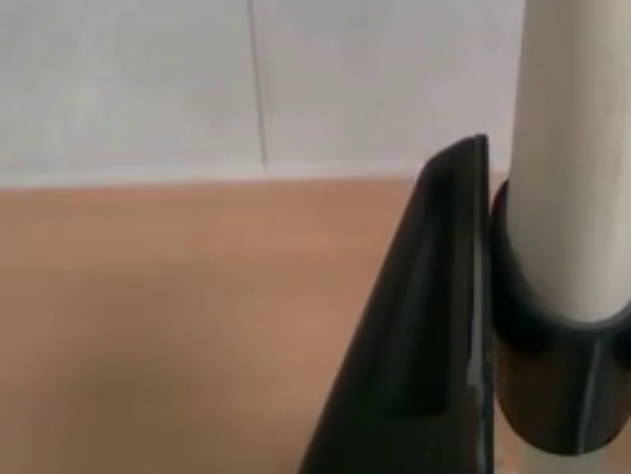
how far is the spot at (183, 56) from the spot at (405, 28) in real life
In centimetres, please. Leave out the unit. 17.4
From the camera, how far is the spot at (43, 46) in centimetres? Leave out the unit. 65.0
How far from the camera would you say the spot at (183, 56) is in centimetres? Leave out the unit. 65.9
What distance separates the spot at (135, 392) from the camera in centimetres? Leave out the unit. 53.3
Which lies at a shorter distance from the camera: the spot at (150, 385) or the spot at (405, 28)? spot at (150, 385)
